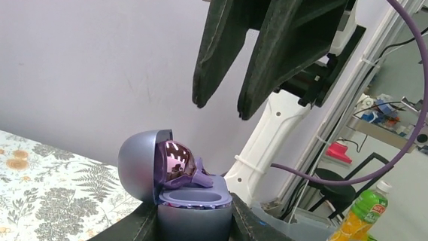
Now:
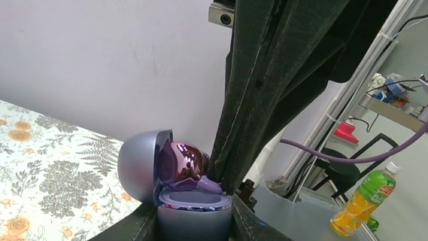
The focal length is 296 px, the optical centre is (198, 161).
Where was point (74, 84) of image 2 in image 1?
[70, 113]
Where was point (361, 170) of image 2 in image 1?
[357, 189]
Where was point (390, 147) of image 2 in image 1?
[382, 166]
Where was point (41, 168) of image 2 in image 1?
[38, 195]
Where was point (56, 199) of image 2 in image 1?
[52, 226]
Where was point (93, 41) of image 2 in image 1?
[89, 72]
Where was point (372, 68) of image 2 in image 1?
[357, 92]
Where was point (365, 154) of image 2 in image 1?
[359, 173]
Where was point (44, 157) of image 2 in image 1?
[40, 184]
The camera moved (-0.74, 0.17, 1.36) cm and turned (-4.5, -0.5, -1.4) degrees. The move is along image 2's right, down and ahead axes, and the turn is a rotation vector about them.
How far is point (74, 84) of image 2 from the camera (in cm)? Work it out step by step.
Match in image 1: (70, 113)
Lens distortion: small
With the camera's turn undone = (70, 113) rotated by (4.5, 0.5, 1.4) degrees = (72, 86)
Disparity in x = 72 − 74 = -2 px, too small to triangulate
Estimated depth ≈ 69.2 cm
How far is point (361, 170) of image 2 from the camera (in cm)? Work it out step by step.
Match in image 1: (357, 189)
Lens distortion: small
With the camera's turn undone = (357, 189) rotated by (4.5, 0.5, 1.4) degrees = (359, 170)
Disparity in x = 359 − 361 = -2 px, too small to triangulate
Estimated depth ≈ 185.6 cm
